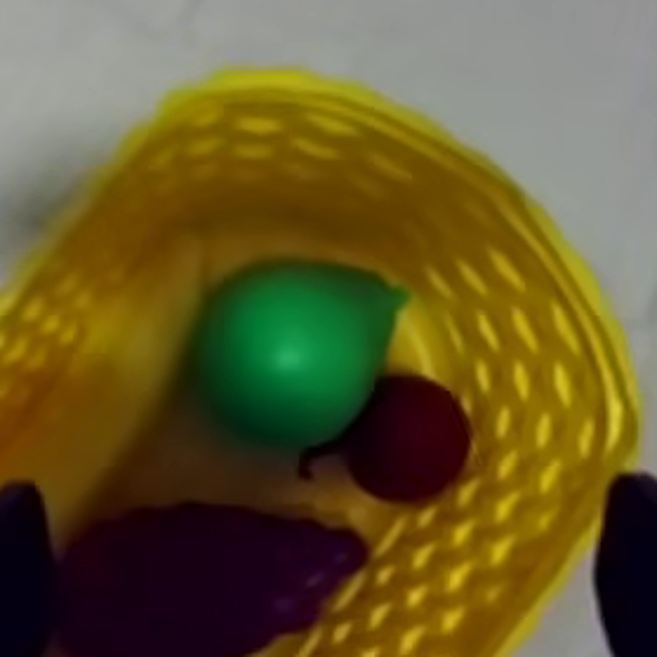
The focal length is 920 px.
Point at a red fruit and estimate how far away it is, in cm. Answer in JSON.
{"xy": [410, 439], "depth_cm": 31.1}
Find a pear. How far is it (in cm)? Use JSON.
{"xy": [288, 347], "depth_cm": 27.8}
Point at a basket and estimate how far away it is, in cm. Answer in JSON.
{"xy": [250, 97], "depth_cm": 23.4}
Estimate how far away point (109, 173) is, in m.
0.22
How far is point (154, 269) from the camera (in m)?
0.30
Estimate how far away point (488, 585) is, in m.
0.28
